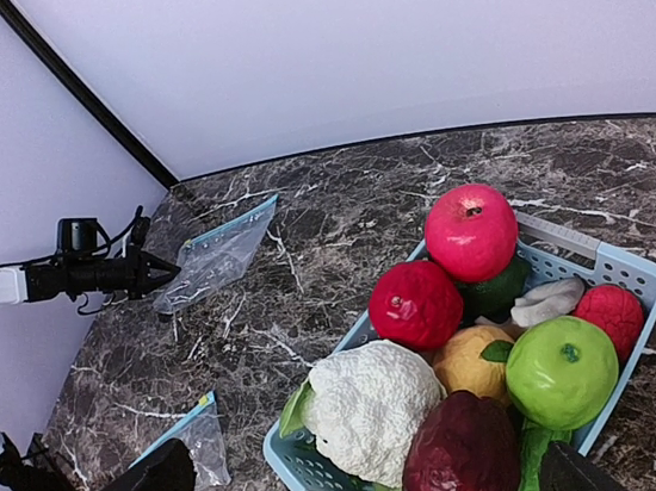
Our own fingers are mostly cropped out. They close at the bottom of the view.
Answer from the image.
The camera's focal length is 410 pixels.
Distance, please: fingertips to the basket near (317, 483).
251 millimeters.
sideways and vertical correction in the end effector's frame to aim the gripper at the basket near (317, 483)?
The gripper should go 40 millimeters to the left and 209 millimeters down.
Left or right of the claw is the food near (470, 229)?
Should be right.
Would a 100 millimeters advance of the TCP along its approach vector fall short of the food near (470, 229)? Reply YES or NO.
YES
